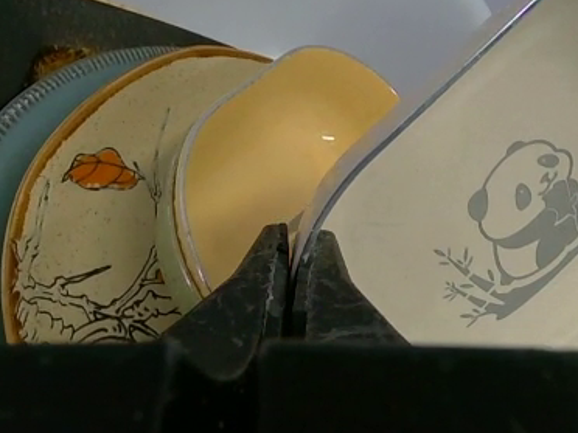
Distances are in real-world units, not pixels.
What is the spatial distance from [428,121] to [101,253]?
108 millimetres

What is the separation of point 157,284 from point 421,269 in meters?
0.087

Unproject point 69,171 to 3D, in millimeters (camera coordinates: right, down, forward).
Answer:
(-66, -14, 187)

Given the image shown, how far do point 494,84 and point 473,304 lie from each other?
66 mm

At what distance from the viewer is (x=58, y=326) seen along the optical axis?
17.1 centimetres

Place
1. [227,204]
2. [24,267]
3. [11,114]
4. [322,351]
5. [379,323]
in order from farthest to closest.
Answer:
1. [227,204]
2. [11,114]
3. [24,267]
4. [379,323]
5. [322,351]

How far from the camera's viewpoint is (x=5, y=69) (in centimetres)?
19.8

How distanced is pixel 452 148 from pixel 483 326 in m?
0.058

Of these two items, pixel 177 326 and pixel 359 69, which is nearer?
pixel 177 326

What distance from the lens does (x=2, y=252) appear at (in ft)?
0.552

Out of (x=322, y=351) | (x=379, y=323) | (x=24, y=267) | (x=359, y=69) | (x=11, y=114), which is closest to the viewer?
(x=322, y=351)

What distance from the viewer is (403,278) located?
6.68 inches

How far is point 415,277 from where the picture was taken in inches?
6.74

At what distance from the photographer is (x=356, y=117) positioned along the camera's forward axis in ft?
0.822

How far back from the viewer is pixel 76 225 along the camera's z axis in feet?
0.618

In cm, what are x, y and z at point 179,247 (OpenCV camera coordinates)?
(-3.0, 0.8, 17.2)

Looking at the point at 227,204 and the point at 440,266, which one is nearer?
the point at 440,266

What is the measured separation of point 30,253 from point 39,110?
50mm

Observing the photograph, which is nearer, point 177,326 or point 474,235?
point 177,326

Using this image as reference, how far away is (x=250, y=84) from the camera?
207mm

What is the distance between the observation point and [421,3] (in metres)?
0.341

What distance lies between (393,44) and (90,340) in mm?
250

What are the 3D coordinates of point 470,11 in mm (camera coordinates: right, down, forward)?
(103, -116, 333)
